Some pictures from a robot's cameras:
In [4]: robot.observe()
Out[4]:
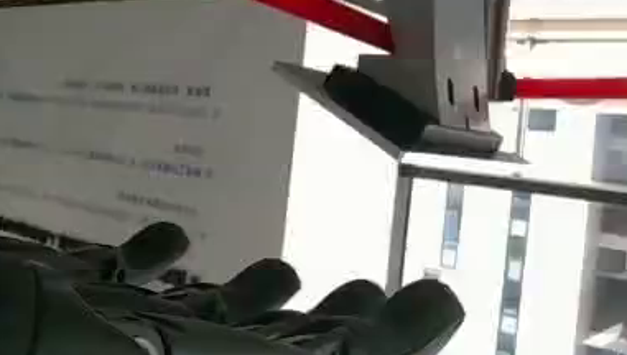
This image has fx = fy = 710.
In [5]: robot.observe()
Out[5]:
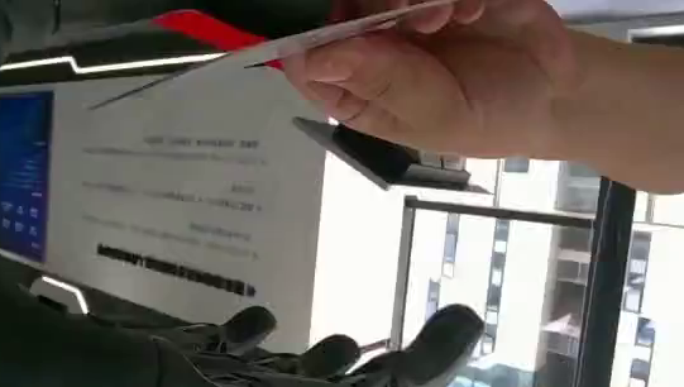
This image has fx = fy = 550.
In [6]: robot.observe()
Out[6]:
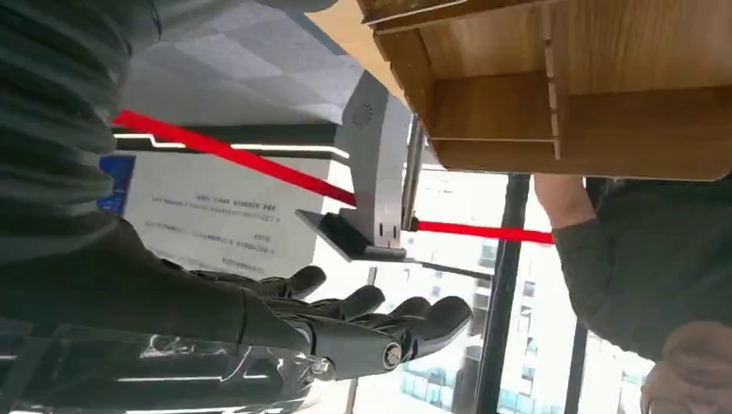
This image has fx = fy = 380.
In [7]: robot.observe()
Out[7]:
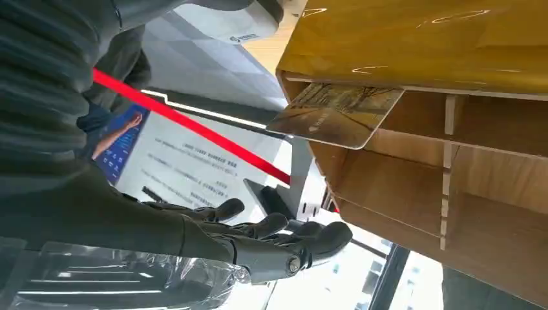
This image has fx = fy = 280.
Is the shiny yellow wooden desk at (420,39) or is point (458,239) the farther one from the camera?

Given the shiny yellow wooden desk at (420,39) and point (458,239), the farther one from the lens is point (458,239).

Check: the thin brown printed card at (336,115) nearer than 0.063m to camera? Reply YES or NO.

NO.

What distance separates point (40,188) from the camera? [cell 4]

Point (40,188) is at a depth of 4.03m.

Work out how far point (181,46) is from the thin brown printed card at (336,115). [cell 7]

Straight-line distance, point (181,46) to the thin brown printed card at (336,115): 2.85m.

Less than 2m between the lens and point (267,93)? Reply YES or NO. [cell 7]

NO.

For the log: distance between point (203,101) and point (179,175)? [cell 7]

As the crow flies, point (203,101) to point (179,175) is 1.16m.

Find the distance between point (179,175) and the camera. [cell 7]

Seen from the camera, point (179,175) lies at a depth of 3.95m.

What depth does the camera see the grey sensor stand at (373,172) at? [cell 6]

The grey sensor stand at (373,172) appears at a camera distance of 1.33m.

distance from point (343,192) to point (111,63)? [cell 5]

The segment joining point (343,192) and point (111,63) has a length of 2.26m.

